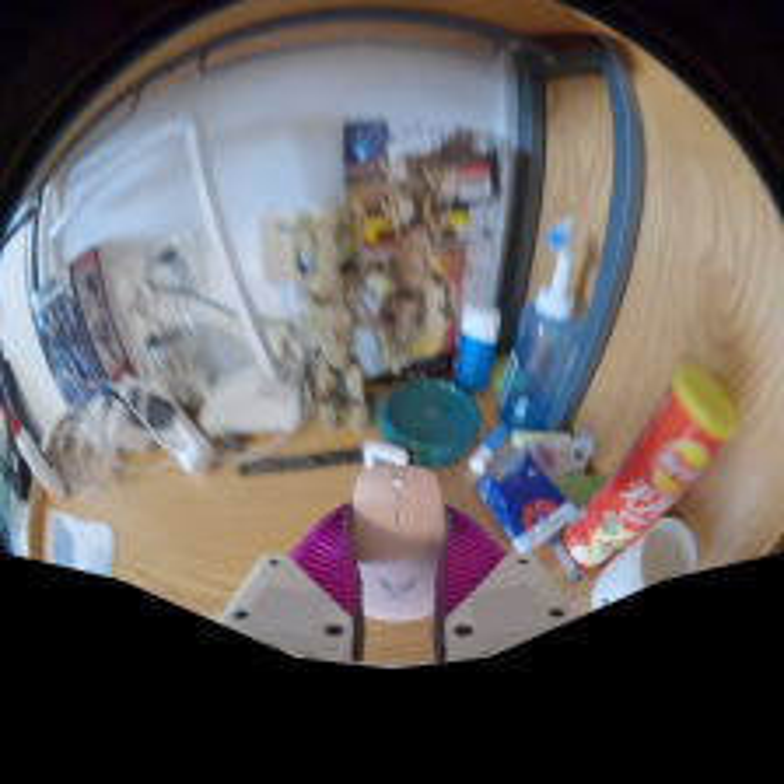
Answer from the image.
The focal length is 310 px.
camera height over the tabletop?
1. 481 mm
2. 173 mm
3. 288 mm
3. 288 mm
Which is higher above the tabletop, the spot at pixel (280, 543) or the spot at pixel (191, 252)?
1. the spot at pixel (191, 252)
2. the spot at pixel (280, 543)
1. the spot at pixel (191, 252)
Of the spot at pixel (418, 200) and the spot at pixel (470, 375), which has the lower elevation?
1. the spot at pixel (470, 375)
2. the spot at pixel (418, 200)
1. the spot at pixel (470, 375)
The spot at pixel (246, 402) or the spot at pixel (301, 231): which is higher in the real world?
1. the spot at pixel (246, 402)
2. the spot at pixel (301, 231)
2. the spot at pixel (301, 231)
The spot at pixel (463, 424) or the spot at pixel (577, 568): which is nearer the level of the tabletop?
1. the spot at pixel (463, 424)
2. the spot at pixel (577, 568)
2. the spot at pixel (577, 568)
